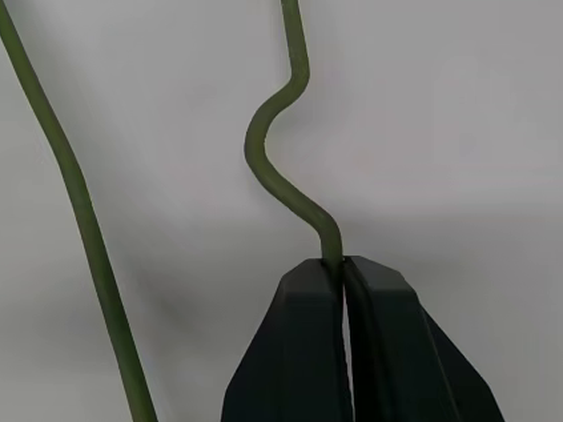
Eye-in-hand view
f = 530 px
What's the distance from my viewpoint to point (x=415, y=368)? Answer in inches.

2.6 in

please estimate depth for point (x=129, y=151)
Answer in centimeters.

14.0 cm

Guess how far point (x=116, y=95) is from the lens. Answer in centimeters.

14.3 cm

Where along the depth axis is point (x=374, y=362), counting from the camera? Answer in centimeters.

6.8 cm

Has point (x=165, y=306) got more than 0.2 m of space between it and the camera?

No

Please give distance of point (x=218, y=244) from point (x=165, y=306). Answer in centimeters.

2.1 cm

